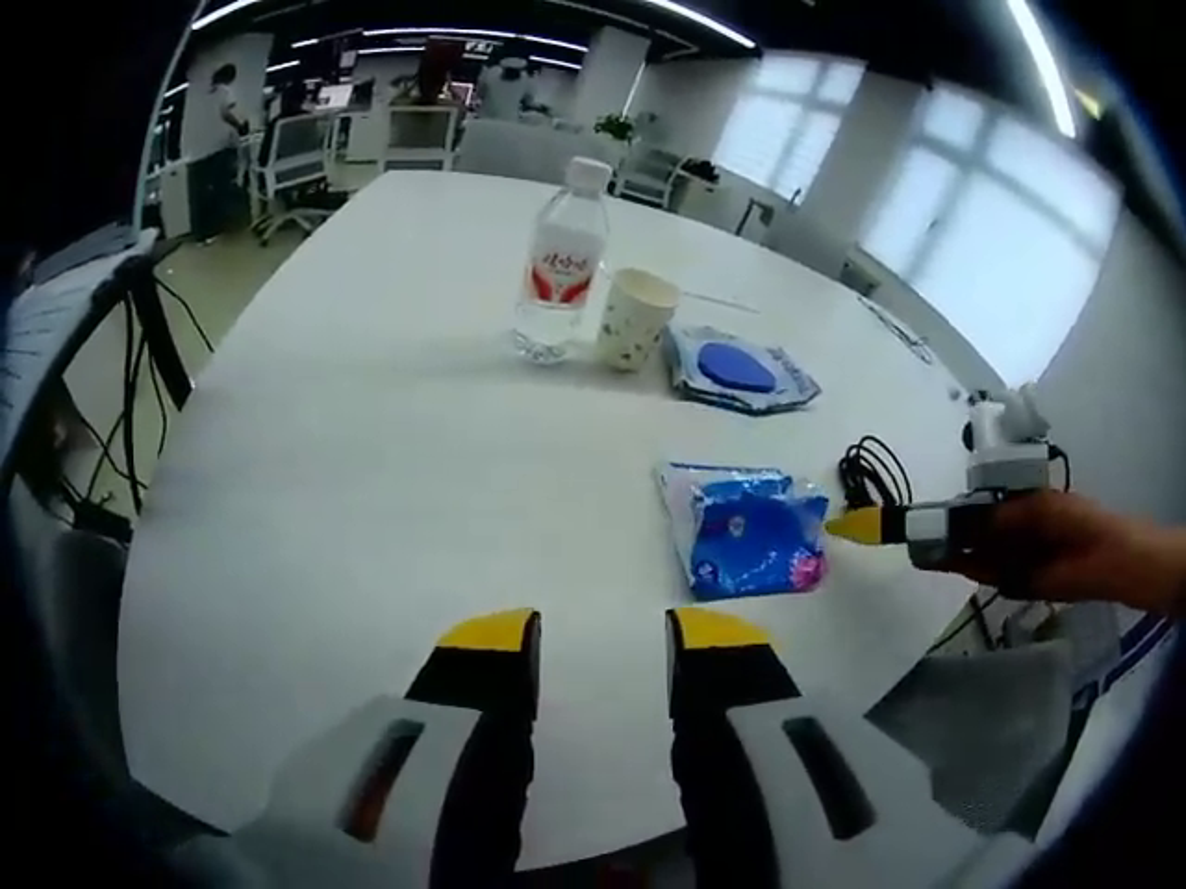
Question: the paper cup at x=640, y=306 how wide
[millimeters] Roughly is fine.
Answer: Looks like 53 mm.

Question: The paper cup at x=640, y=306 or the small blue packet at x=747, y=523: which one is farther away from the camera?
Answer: It would be the paper cup.

